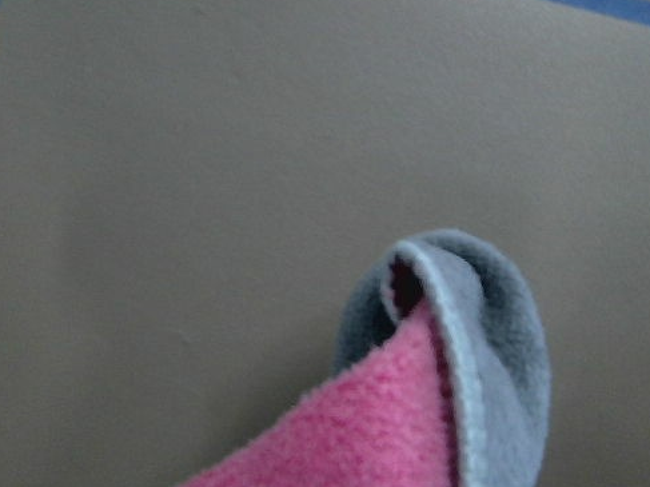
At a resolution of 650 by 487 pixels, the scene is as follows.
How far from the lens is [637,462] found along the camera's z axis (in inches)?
9.34

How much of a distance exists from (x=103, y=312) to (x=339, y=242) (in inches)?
3.70

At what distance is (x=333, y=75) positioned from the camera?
0.238 m

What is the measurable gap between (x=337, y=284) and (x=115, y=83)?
4.50 inches

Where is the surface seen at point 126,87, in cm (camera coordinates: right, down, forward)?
(-7.6, -6.0, 23.7)

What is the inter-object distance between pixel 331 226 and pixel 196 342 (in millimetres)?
68

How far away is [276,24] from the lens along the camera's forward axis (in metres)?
0.238

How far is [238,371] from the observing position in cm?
23.6

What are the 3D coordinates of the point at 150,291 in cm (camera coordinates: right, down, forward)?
(-6.7, 1.8, 23.6)

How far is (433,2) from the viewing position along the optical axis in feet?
0.785

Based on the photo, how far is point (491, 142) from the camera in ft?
0.783

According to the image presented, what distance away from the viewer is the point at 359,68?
239 millimetres

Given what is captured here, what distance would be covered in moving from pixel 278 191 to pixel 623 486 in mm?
176

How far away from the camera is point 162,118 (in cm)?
23.7

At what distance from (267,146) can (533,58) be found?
0.108 m

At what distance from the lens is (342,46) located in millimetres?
239

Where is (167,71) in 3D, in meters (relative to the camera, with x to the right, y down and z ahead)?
(-0.060, -0.066, 0.237)

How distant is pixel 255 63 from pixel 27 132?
9.1 cm
